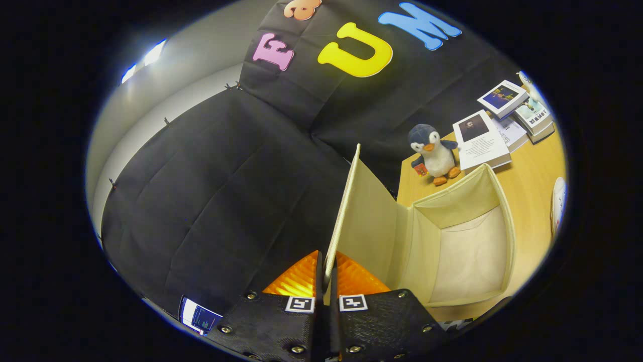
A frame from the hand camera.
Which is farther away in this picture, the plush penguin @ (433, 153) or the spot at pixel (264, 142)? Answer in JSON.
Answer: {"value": "spot at pixel (264, 142)"}
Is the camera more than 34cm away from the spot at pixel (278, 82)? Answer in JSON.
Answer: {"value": true}
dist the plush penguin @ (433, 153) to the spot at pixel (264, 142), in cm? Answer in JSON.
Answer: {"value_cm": 82.4}
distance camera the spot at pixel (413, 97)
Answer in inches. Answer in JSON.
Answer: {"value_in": 23.0}
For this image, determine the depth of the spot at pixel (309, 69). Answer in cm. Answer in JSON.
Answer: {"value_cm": 67.4}
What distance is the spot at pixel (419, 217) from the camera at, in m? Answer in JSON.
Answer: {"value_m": 0.322}
